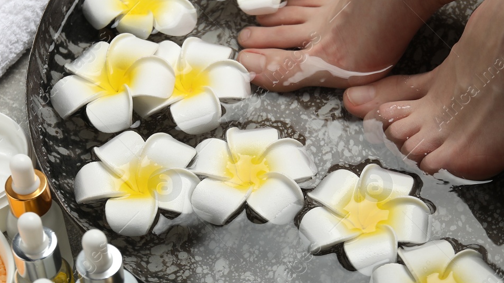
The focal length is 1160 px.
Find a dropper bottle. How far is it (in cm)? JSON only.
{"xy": [34, 201], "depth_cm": 62.6}
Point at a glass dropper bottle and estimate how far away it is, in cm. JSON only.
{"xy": [38, 259], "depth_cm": 59.7}
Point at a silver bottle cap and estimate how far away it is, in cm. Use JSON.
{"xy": [103, 278], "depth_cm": 58.5}
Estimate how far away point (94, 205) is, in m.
0.677
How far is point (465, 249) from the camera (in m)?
0.657
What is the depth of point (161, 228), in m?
0.671
